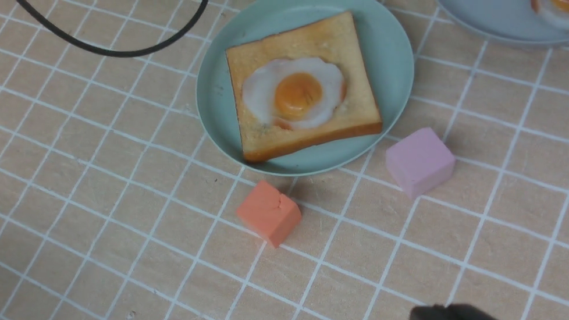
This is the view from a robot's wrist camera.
Q: Moving your eyes downward from the top of the picture, which do you hit first: the egg at (295, 88) or the toast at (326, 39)?
A. the toast B. the egg
A: A. the toast
Q: After rotating the image 180 degrees, would the toast be shown lower than the egg at (295, 88)?
A. yes B. no
A: A. yes
